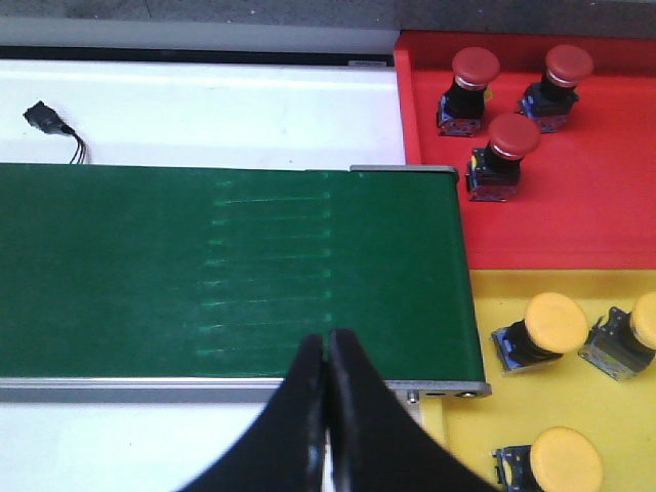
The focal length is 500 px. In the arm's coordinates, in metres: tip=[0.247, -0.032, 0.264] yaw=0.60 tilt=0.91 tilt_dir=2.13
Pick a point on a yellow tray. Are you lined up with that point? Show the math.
Yellow tray: at (572, 395)
Spot straight below the gripper: (318, 483)
Gap right in the picture ≈ 0.179 m
Gap up in the picture ≈ 0.054 m
Picture right, in the arm's axes = (cos(yaw), sin(yaw)) = (cos(0.60), sin(0.60)) = (0.825, 0.565)
Picture up, in the arm's axes = (-sin(yaw), cos(yaw)) = (-0.565, 0.825)
Move = gap right * picture right + gap up * picture up = 0.179 * (0.825, 0.565) + 0.054 * (-0.565, 0.825) = (0.117, 0.146) m
New position = tip + move = (0.247, -0.032) + (0.117, 0.146) = (0.364, 0.114) m
Length of the move = sqrt(0.117^2 + 0.146^2) = 0.187 m
Lined up (within 0.02 m)? 0.187 >= 0.02, so no
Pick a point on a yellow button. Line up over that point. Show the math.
Yellow button: at (566, 461)
Spot straight below the gripper: (318, 483)
Gap right in the picture ≈ 0.130 m
Gap up in the picture ≈ 0.002 m
Picture right, in the arm's axes = (cos(yaw), sin(yaw)) = (cos(0.60), sin(0.60)) = (0.825, 0.565)
Picture up, in the arm's axes = (-sin(yaw), cos(yaw)) = (-0.565, 0.825)
Move = gap right * picture right + gap up * picture up = 0.130 * (0.825, 0.565) + 0.002 * (-0.565, 0.825) = (0.106, 0.075) m
New position = tip + move = (0.247, -0.032) + (0.106, 0.075) = (0.353, 0.043) m
Length of the move = sqrt(0.106^2 + 0.075^2) = 0.130 m
Lined up before moving (within 0.02 m)? 0.130 >= 0.02, so no
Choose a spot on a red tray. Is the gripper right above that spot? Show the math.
Red tray: at (581, 212)
Spot straight below the gripper: (318, 483)
Gap right in the picture ≈ 0.224 m
Gap up in the picture ≈ 0.203 m
Picture right, in the arm's axes = (cos(yaw), sin(yaw)) = (cos(0.60), sin(0.60)) = (0.825, 0.565)
Picture up, in the arm's axes = (-sin(yaw), cos(yaw)) = (-0.565, 0.825)
Move = gap right * picture right + gap up * picture up = 0.224 * (0.825, 0.565) + 0.203 * (-0.565, 0.825) = (0.070, 0.294) m
New position = tip + move = (0.247, -0.032) + (0.070, 0.294) = (0.317, 0.262) m
Length of the move = sqrt(0.070^2 + 0.294^2) = 0.302 m
Lined up (within 0.02 m)? 0.302 >= 0.02, so no
